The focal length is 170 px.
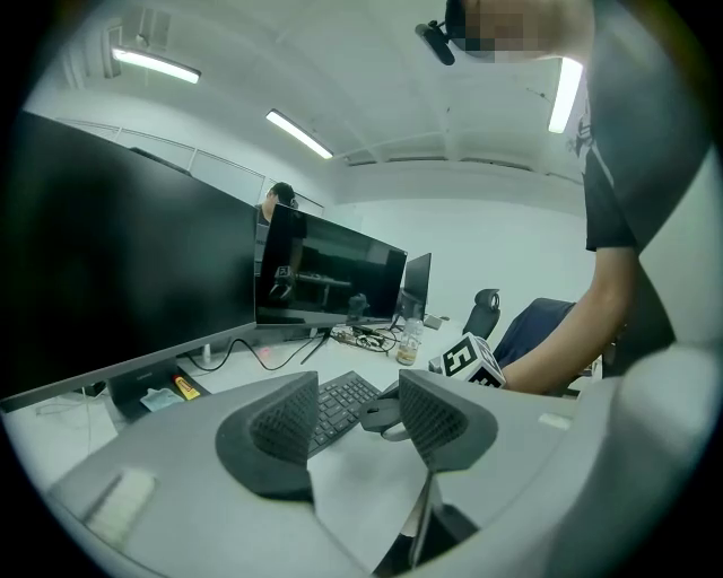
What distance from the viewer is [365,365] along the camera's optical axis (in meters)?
0.581

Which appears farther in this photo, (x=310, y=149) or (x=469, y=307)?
(x=310, y=149)

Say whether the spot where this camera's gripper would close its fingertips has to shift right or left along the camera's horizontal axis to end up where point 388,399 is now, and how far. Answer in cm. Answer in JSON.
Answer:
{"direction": "right", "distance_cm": 3.9}

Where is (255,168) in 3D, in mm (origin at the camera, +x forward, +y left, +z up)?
(2177, 1736, 1961)

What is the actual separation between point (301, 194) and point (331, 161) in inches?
47.04

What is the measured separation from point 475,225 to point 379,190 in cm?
198.1

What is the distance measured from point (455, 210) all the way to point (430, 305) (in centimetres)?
166.3

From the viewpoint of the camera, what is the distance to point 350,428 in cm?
28.9

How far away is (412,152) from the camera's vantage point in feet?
9.324

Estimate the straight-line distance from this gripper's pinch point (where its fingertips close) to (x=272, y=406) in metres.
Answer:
0.067

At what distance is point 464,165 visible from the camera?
2.422 meters

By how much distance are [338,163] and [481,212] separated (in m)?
3.265

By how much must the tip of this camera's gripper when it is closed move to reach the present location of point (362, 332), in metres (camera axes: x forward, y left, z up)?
(0.745, 0.008, -0.173)

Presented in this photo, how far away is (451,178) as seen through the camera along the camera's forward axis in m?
2.551

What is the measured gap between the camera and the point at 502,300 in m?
2.132

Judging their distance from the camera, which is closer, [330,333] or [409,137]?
[330,333]

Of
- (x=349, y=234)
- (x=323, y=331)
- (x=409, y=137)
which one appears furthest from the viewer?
(x=409, y=137)

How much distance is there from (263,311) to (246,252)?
0.577 ft

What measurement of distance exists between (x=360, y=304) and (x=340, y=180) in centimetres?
400.4

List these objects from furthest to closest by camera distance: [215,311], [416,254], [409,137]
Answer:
[416,254]
[409,137]
[215,311]

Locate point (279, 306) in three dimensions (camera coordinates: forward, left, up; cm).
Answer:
(48.3, 24.9, -5.5)

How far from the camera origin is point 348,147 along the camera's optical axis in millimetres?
2878

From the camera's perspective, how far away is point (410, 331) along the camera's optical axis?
624mm

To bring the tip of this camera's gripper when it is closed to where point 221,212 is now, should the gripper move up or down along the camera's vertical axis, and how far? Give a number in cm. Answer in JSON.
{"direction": "up", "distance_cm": 21.6}

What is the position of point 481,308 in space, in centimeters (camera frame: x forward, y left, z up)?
(119.8, -95.9, -16.4)

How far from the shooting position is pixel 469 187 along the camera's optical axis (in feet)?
7.872

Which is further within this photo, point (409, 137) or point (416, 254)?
point (416, 254)
